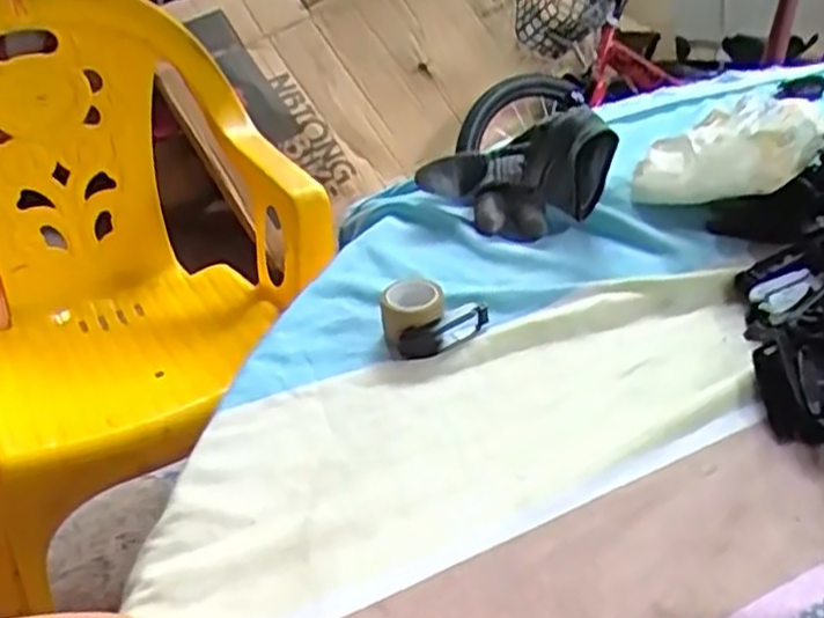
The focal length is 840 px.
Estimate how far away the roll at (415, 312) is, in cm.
47.0
